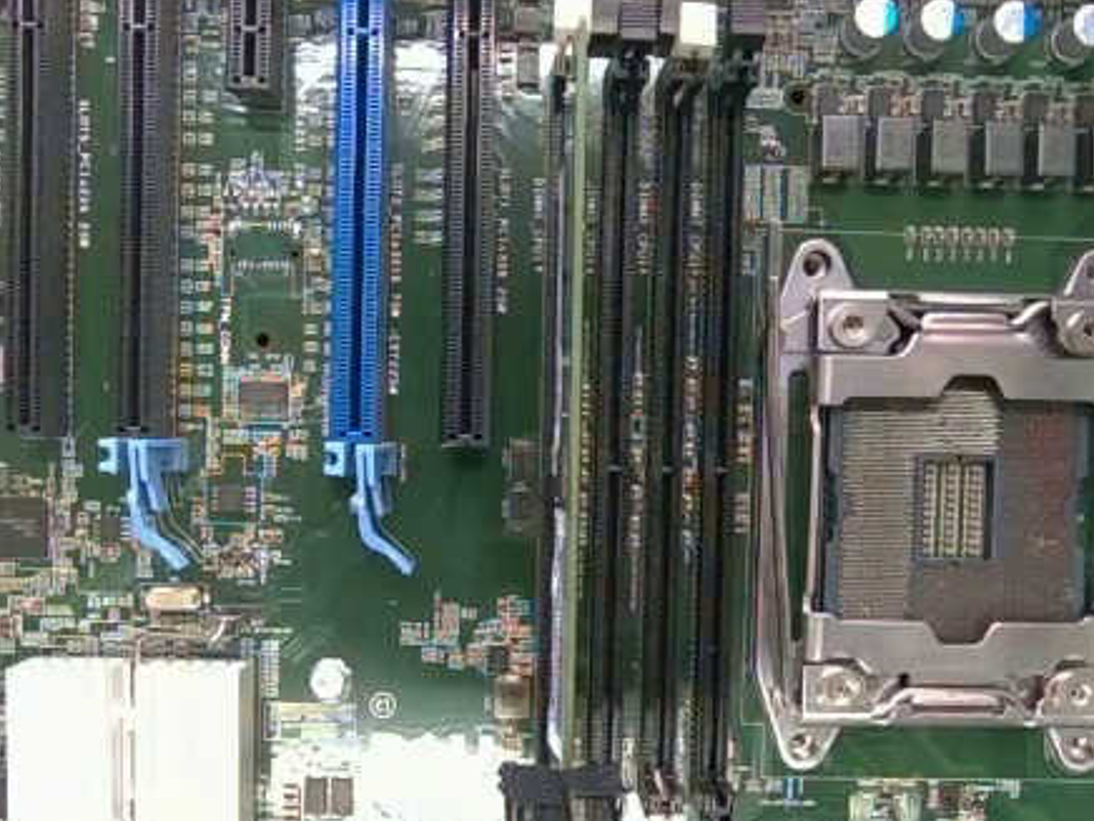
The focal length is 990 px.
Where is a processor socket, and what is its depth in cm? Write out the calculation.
Position in the image: (962, 505)
Endpoints: (963, 723), (967, 293)
Size in the image = √((967 − 963)² + (723 − 293)²) = 430 px
Actual size ≈ 8.3 cm
Distance = focal length × actual size ÷ size in the image = 990 × 8.3 ÷ 430 = 19.1 cm
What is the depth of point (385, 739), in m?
0.19
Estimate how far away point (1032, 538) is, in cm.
19.1
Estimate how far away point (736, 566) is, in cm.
19.3
